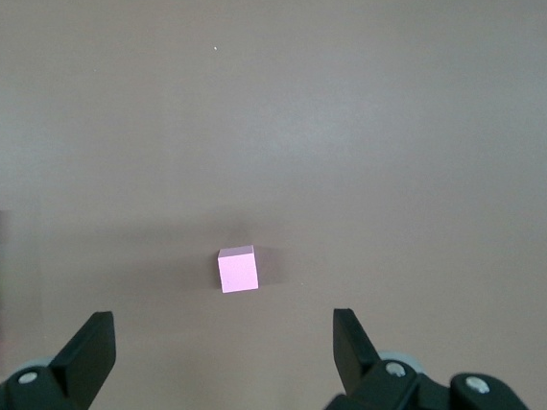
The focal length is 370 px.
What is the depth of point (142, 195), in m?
0.671
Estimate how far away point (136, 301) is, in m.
0.680
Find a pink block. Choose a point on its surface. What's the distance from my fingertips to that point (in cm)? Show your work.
Where the fingertips would meet: pixel (224, 316), depth ≈ 16.4 cm
Pink block: pixel (237, 261), depth ≈ 61.7 cm
Ahead = object depth - fingertip depth = 61.7 - 16.4 = 45.3 cm
Right of the fingertips ≈ -0.8 cm
Down from the fingertips ≈ 7.4 cm
Straight-line distance = √(ahead² + right² + down²) = √(45.3² + (-0.8)² + 7.4²) = 45.9 cm
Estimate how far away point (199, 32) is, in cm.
65.6
